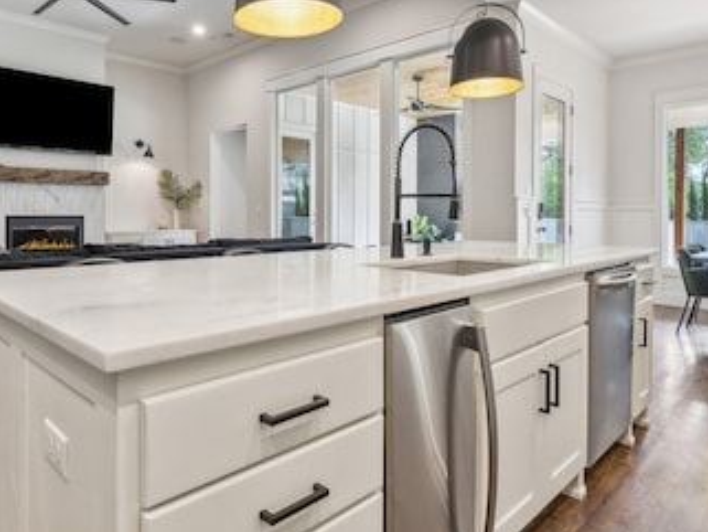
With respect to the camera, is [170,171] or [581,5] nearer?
[581,5]

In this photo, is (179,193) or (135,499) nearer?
(135,499)

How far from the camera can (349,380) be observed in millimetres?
1109

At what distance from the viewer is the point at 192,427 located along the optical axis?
817 millimetres

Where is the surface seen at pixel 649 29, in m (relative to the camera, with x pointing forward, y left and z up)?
(5.60, -2.93, 2.41)

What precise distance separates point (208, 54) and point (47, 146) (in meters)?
2.64

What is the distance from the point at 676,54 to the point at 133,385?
24.0 ft

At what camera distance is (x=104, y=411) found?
0.76 m

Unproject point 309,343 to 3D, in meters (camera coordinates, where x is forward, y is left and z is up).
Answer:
(1.03, 0.09, -0.14)

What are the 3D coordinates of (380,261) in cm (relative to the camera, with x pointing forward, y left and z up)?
(209, -8, 3)

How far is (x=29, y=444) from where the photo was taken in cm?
100

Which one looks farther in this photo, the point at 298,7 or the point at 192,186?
the point at 192,186

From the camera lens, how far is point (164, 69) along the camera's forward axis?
302 inches

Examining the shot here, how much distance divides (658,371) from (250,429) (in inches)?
151

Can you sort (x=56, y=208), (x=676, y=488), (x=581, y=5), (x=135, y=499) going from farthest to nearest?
1. (x=56, y=208)
2. (x=581, y=5)
3. (x=676, y=488)
4. (x=135, y=499)

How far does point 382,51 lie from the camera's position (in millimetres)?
5343

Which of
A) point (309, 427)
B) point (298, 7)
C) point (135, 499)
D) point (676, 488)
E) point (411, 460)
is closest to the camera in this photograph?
point (135, 499)

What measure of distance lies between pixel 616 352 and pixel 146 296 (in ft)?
6.77

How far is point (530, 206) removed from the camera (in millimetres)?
4990

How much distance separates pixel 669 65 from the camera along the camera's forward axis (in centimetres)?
644

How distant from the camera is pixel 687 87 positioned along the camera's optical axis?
6355 mm

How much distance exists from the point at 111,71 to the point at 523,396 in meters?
7.44

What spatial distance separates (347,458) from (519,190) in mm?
4094
